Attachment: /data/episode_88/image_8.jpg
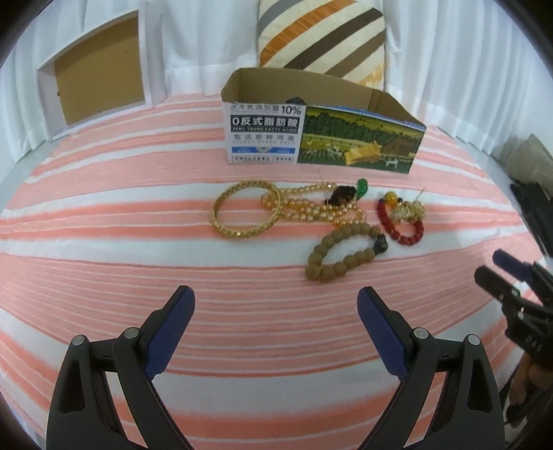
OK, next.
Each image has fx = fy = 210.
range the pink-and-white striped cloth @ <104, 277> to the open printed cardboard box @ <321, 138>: 10.6 in
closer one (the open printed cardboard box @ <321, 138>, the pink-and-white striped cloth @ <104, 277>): The pink-and-white striped cloth
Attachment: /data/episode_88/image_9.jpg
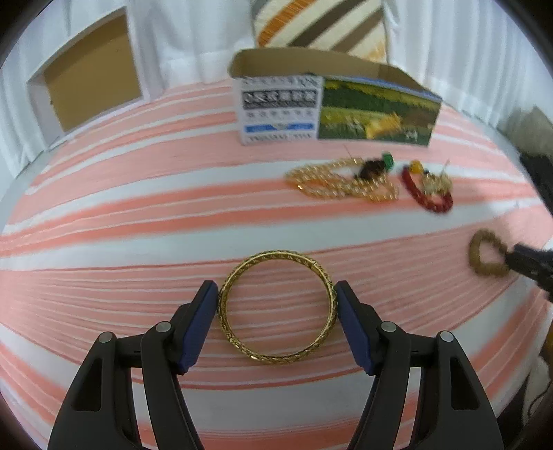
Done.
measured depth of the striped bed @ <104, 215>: 6.6 in
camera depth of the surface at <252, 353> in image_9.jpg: 3.9 in
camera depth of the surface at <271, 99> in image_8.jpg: 14.1 in
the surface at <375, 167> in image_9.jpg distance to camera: 7.1 in
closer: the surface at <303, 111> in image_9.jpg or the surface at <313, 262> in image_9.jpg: The surface at <313, 262> in image_9.jpg
